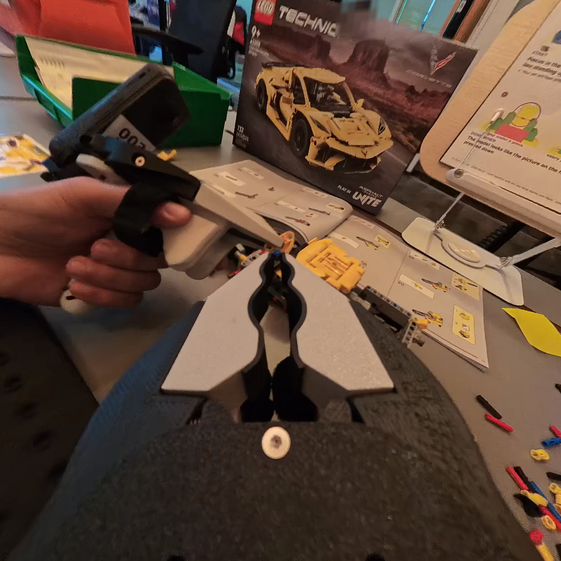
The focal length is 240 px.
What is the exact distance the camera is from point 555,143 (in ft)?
1.01

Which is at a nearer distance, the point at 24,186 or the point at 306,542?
the point at 306,542

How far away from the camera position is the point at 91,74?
0.45 metres

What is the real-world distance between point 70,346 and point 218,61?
132.6 cm

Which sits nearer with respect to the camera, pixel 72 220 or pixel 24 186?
pixel 72 220

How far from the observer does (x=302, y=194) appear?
0.46m

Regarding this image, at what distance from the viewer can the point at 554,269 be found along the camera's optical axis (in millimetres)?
2123

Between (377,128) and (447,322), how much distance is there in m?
0.35

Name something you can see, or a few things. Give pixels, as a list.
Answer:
- tiny blue lego pin (276,252)

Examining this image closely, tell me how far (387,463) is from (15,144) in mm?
566

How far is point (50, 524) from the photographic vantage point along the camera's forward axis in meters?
0.04

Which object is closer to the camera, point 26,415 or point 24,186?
point 26,415

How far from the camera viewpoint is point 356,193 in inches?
19.44

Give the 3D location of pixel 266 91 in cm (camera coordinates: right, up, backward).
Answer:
(-2.9, 38.5, -47.9)

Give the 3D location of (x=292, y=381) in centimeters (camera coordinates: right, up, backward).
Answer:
(1.0, -8.8, -20.4)

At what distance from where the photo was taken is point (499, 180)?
33.7 centimetres

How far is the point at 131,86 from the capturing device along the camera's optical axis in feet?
0.59

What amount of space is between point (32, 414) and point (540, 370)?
504mm
